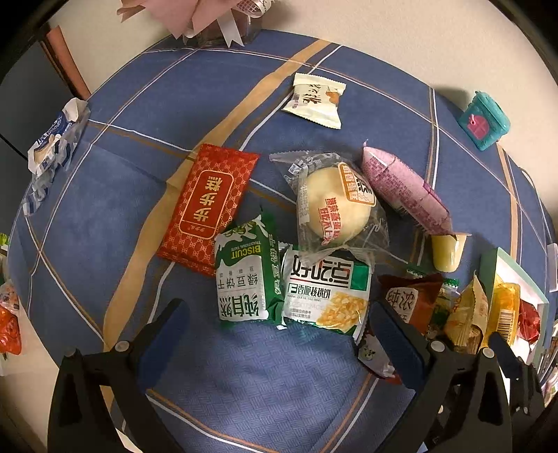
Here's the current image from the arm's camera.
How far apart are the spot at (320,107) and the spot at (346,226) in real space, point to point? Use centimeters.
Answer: Around 14.3 centimeters.
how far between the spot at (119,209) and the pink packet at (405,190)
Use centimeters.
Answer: They're about 25.7 centimeters apart.
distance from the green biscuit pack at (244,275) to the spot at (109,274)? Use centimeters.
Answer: About 14.2 centimeters, straight-line.
